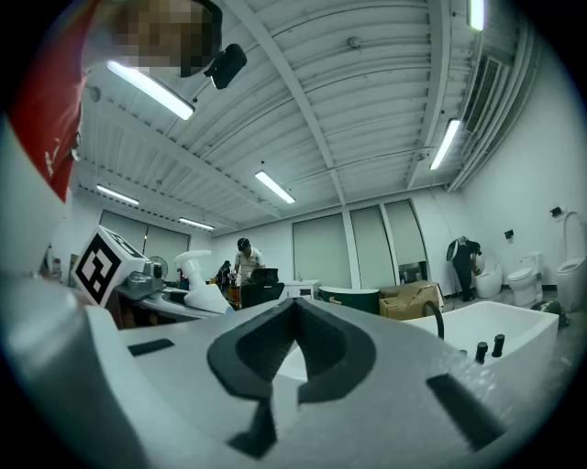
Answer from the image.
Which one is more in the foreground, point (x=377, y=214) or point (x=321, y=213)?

Point (x=377, y=214) sits closer.

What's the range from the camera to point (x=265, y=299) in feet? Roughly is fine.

5 feet, roughly.

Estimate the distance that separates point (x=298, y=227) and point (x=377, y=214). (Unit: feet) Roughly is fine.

Somewhere around 8 feet.

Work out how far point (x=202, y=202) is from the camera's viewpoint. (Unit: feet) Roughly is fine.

11 feet.

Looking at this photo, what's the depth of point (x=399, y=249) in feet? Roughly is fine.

The camera is 10 feet from point (x=399, y=249).

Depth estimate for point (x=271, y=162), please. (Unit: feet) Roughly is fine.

Approximately 8 feet.

